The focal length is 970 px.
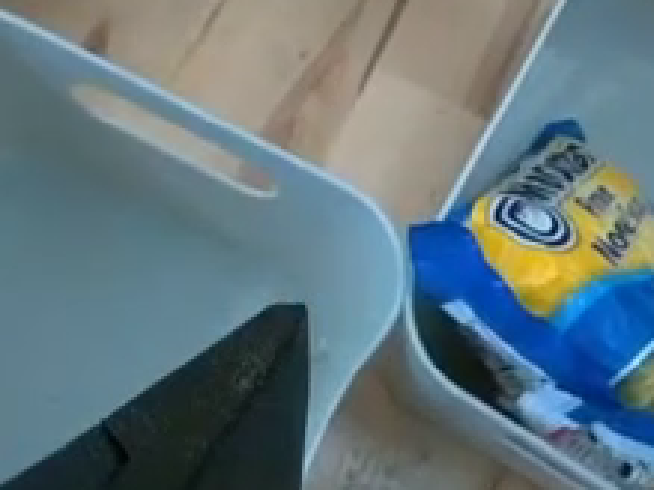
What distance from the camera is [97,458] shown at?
0.236 feet

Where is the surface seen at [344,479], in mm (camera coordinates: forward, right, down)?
(298, 6, 70)

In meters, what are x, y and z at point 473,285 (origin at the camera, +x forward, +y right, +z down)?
(0.215, 0.033, 0.009)

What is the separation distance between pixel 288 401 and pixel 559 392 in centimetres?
13.5

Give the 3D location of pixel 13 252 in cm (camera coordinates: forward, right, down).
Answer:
(29.6, -9.2, 0.2)

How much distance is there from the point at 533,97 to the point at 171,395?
27.3 cm

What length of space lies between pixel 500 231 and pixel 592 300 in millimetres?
26

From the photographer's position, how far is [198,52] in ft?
1.059

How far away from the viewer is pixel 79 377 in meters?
0.291

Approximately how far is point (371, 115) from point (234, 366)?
9.70 inches

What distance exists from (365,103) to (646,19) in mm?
114

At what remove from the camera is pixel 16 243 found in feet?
0.974

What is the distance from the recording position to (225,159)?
298 mm

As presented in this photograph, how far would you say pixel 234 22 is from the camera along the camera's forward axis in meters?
0.327

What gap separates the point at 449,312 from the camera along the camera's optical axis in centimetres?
22.1

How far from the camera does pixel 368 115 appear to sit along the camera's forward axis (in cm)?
32.8

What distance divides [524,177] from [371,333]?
0.195 feet

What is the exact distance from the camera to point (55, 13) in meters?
0.318
